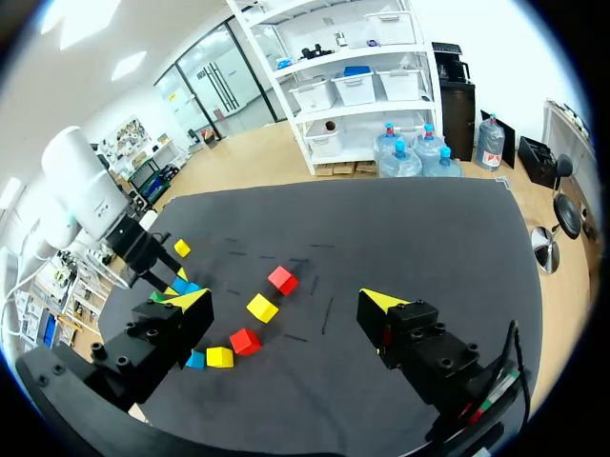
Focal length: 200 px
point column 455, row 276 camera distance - 21cm
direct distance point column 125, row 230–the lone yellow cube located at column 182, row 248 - 23cm
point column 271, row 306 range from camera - 27cm
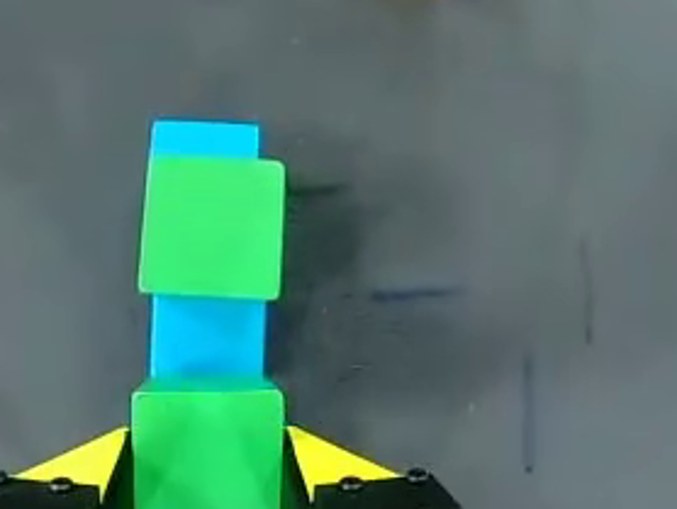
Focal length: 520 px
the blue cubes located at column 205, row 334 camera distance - 13cm
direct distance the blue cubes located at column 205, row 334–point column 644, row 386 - 19cm
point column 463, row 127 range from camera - 19cm
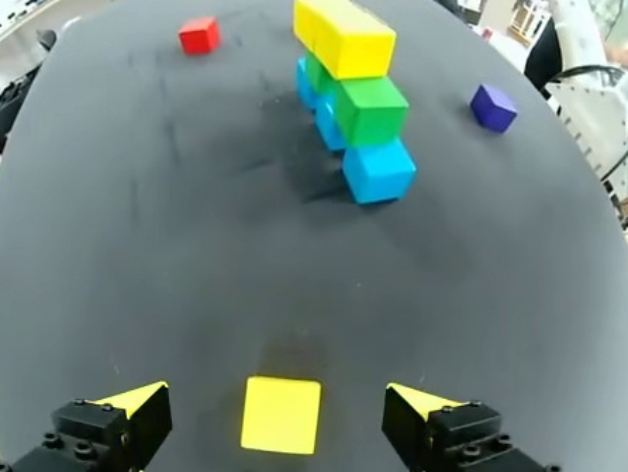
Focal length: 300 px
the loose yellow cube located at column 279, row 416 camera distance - 10cm
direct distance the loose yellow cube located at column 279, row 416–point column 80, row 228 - 18cm
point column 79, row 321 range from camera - 13cm
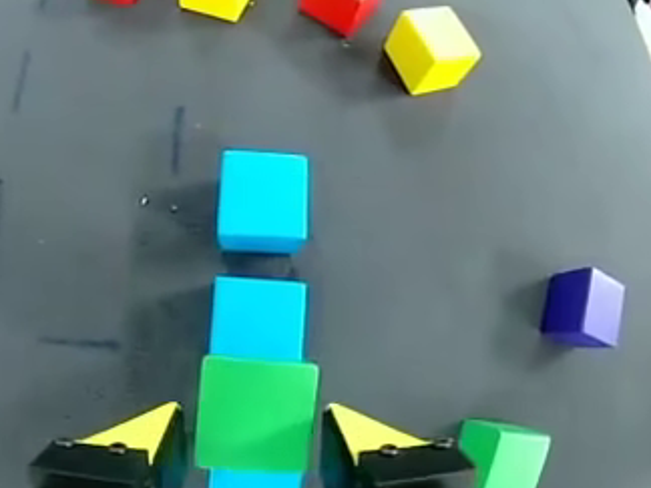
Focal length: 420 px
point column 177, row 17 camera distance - 18cm
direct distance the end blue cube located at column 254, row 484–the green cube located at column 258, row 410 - 4cm
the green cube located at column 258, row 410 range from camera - 10cm
